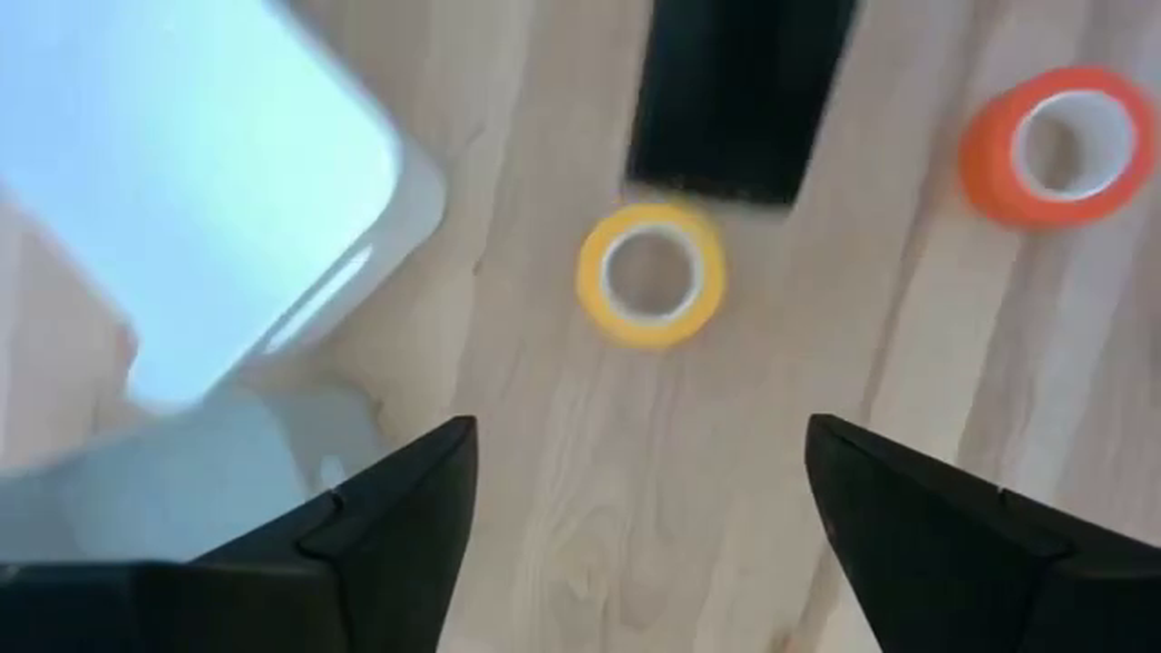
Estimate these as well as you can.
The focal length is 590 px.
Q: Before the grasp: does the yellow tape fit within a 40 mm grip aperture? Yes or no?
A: No
